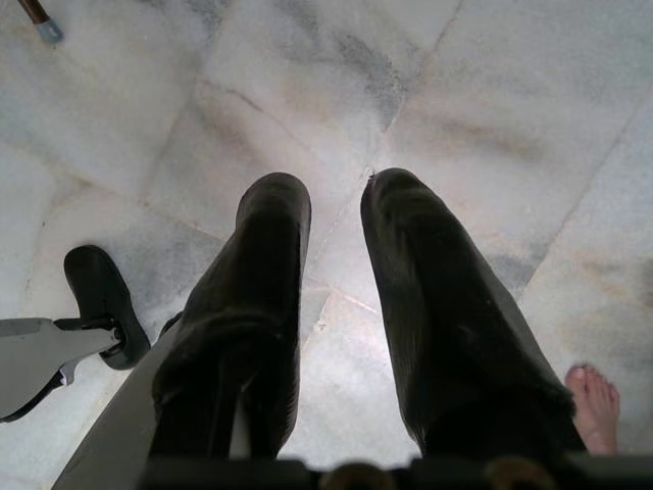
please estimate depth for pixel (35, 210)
0.593 meters
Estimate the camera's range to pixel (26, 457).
0.637 meters
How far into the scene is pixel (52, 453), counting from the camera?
0.638 meters
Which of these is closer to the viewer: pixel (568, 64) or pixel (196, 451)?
pixel (196, 451)
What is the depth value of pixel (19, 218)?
0.593 meters
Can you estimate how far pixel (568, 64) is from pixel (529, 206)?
0.223 meters
